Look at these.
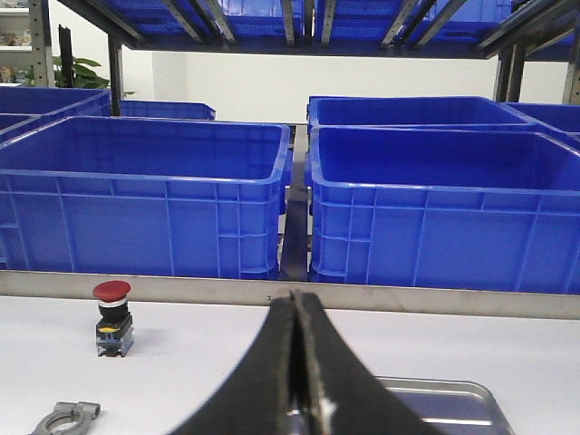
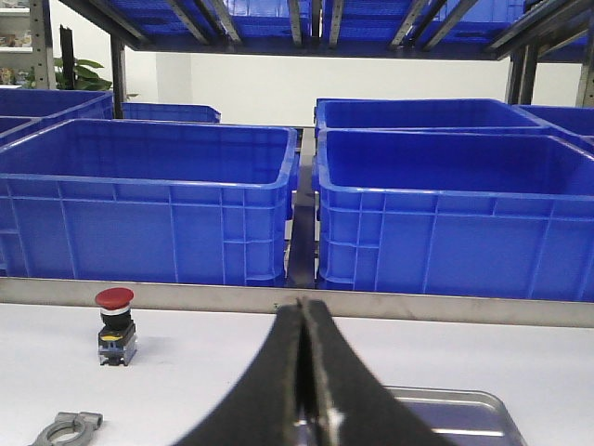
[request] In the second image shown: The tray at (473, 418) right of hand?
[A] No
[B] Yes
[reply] B
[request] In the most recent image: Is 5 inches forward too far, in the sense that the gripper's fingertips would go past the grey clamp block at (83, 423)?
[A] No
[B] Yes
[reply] A
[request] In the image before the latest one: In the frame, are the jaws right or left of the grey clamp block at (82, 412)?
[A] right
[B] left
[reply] A
